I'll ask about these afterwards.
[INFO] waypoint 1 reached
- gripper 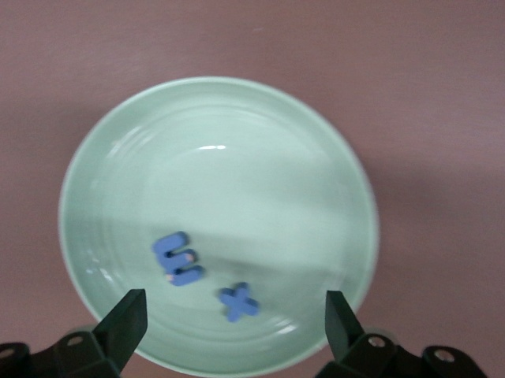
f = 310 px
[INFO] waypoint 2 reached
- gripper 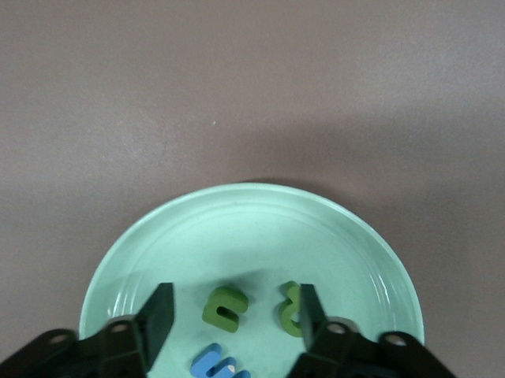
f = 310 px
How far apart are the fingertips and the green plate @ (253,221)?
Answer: 5.0 cm.
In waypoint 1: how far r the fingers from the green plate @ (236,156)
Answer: 9.3 cm.
